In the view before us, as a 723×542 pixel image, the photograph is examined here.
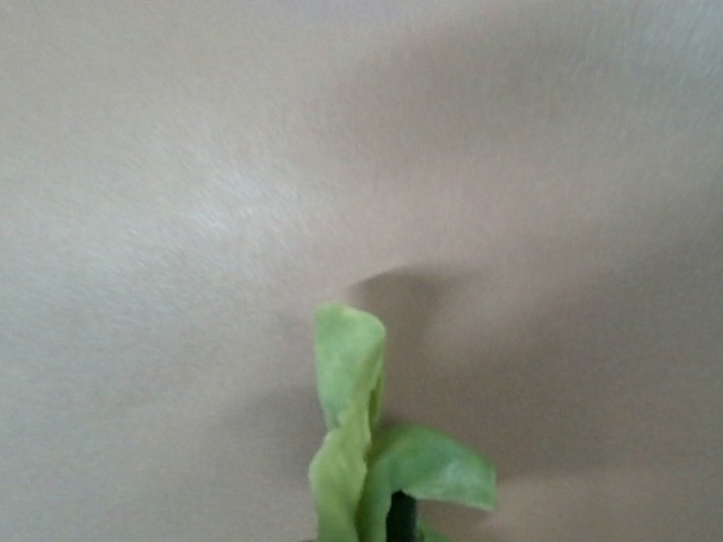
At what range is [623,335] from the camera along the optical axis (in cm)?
16.4

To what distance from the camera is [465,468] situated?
16.4cm

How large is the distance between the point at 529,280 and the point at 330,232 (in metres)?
0.05

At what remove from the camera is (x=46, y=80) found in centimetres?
16.9

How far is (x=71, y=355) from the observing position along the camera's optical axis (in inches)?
7.15

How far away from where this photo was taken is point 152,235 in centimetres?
17.3

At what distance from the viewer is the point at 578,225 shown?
161 millimetres

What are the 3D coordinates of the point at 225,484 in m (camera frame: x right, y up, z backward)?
(-0.039, -0.062, -0.184)

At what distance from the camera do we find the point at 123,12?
164mm

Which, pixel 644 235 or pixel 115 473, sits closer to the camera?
pixel 644 235

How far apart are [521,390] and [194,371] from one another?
9.1cm

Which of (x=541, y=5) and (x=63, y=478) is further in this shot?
(x=63, y=478)

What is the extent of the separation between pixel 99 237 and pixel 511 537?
0.470 ft

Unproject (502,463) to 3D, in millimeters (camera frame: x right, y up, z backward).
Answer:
(40, -55, -174)

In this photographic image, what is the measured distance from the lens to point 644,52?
0.15 meters

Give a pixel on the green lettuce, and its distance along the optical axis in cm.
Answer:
(359, 463), 12.2 cm

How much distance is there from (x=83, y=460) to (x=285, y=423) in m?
0.06
